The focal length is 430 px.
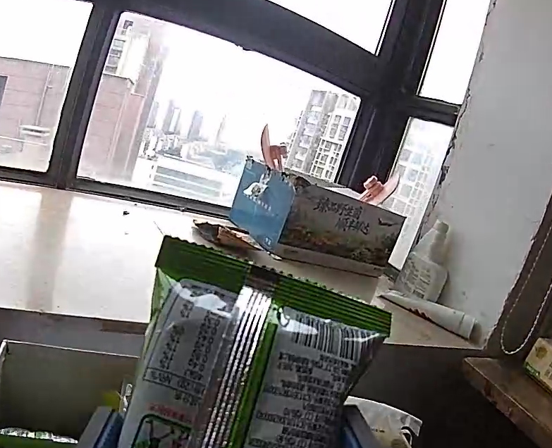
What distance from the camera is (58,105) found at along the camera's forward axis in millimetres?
814

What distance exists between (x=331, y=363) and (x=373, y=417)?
355mm

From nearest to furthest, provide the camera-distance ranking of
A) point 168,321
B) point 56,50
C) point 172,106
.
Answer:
point 168,321 → point 56,50 → point 172,106

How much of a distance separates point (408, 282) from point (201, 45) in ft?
2.251

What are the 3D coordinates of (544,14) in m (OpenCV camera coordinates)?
(0.590, -0.486, 0.737)

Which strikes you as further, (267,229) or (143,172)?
(143,172)

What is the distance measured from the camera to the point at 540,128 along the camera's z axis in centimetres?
73.4

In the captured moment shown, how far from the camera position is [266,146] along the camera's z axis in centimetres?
94.6

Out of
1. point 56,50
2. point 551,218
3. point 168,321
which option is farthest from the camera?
point 56,50

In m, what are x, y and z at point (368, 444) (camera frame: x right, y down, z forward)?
(0.025, 0.054, 0.097)

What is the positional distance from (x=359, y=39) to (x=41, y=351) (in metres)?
1.049

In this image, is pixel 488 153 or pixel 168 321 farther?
pixel 488 153

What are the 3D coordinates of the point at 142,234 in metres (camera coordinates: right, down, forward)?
(-0.222, 0.014, 0.700)

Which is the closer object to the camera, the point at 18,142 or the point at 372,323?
the point at 372,323

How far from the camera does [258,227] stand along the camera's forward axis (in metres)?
0.894

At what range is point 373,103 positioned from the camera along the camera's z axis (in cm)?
112.8

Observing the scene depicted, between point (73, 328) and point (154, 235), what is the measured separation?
0.346 meters

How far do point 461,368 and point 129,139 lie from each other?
0.821 metres

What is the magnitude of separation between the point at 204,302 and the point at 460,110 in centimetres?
95.4

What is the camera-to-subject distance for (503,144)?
807mm

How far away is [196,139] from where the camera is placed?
98.8cm

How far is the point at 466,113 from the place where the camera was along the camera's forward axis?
2.962 ft

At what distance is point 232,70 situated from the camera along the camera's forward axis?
97.1cm
